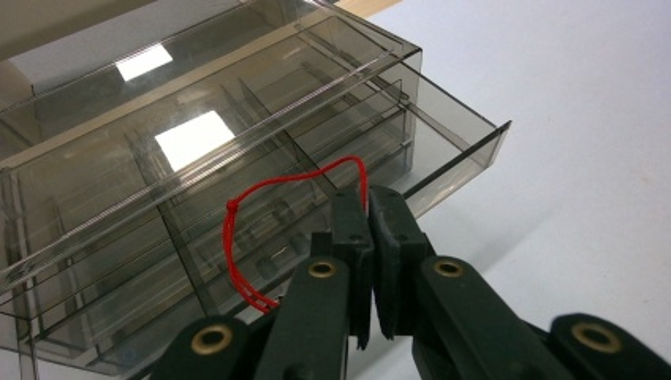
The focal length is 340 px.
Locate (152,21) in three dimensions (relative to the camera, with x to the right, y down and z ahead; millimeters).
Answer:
(-1036, -957, 1930)

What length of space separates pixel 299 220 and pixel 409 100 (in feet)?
0.315

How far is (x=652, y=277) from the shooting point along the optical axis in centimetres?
20.2

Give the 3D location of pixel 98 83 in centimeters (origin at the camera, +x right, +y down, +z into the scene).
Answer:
(-14.8, -6.7, 21.3)

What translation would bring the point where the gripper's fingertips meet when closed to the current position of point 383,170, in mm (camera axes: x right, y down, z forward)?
(23, -21, 124)

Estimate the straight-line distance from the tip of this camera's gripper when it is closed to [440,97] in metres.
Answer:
0.093

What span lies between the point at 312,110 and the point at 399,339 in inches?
5.40

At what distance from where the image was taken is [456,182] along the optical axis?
15.8 cm

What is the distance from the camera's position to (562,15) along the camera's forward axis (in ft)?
1.231

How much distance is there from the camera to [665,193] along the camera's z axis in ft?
0.767

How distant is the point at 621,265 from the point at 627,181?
70mm

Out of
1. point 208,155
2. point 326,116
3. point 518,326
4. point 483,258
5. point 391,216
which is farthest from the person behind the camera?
point 483,258

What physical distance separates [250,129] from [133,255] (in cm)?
8.2

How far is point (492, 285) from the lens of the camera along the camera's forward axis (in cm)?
20.9

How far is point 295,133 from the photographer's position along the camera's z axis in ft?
0.575

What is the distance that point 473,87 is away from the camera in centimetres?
31.9

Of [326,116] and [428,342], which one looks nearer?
[428,342]

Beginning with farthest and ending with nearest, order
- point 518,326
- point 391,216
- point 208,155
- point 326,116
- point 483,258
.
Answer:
point 483,258
point 326,116
point 208,155
point 391,216
point 518,326

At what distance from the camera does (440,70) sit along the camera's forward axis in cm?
34.0

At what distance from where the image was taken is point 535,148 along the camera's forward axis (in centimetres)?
26.8

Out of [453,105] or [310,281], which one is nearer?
[310,281]

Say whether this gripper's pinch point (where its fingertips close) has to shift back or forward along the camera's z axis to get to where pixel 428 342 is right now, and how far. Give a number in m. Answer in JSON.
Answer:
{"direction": "back", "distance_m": 0.041}

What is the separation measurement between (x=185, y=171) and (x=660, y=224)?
0.286m

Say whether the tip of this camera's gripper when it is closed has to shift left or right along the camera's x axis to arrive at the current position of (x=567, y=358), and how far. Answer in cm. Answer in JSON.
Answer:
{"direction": "right", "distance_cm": 2.7}

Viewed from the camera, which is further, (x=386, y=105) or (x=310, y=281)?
(x=386, y=105)

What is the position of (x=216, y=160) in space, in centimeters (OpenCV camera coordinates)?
(-5.2, -1.3, 14.9)

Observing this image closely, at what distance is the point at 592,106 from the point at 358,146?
224 millimetres
